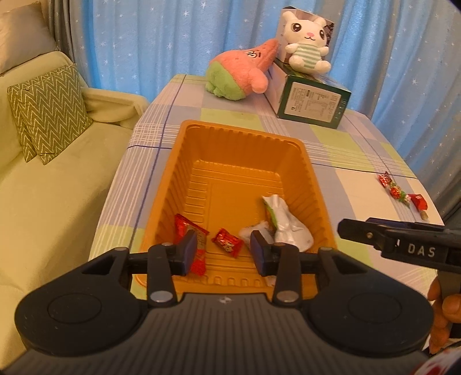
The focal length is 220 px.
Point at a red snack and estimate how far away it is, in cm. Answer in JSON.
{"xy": [224, 240], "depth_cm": 25.7}
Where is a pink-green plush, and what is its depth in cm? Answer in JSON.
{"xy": [236, 74], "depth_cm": 51.6}
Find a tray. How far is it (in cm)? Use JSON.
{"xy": [219, 170], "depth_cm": 37.4}
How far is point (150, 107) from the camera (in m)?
0.491
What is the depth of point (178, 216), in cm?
25.6
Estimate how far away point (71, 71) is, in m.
0.756
